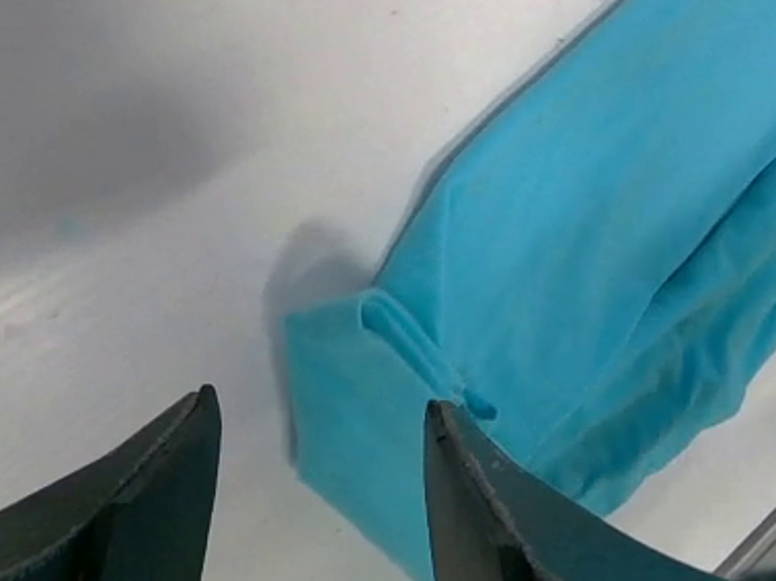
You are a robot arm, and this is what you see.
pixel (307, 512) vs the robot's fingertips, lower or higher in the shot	Lower.
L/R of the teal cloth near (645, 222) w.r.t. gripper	Right.
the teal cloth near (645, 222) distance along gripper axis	13.6cm.
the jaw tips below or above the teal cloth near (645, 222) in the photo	Below.
